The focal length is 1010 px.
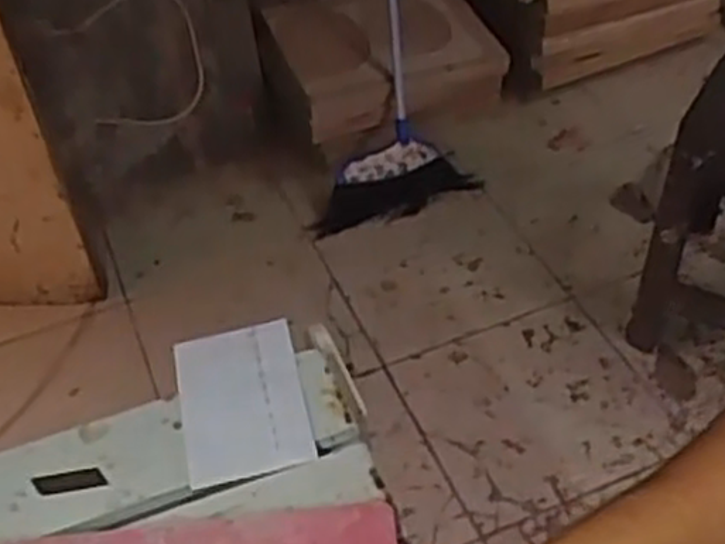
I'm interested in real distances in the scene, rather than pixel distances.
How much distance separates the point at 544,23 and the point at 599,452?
102.3 cm

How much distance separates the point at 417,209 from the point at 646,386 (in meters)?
0.606

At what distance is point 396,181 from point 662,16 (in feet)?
2.542

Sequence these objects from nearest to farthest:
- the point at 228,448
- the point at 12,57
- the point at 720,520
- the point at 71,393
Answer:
the point at 720,520 → the point at 228,448 → the point at 12,57 → the point at 71,393

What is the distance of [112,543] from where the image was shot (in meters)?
0.694

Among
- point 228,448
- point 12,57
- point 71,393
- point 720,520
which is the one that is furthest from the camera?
point 71,393

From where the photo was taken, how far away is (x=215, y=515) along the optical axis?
0.709 m

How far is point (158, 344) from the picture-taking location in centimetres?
198.3

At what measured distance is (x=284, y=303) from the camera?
201.2 cm

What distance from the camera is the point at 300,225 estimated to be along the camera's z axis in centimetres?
213.3

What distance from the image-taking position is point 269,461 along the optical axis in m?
0.742

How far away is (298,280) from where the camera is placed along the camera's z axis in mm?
2028

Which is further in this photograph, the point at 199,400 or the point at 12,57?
the point at 12,57

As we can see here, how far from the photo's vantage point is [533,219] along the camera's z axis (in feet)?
6.896

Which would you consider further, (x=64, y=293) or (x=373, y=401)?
(x=64, y=293)

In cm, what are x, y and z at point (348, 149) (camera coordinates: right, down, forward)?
(-3.0, -27.7, 226.3)

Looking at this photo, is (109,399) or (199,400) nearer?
(199,400)

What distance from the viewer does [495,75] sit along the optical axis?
7.437 ft

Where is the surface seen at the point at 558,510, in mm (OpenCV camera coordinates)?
(310, 375, 1594)

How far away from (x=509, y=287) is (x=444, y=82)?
526mm

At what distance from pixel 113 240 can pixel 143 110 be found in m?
0.303

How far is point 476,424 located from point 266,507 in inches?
41.20

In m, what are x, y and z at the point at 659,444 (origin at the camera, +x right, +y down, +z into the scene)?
(0.487, 0.282, 1.654)
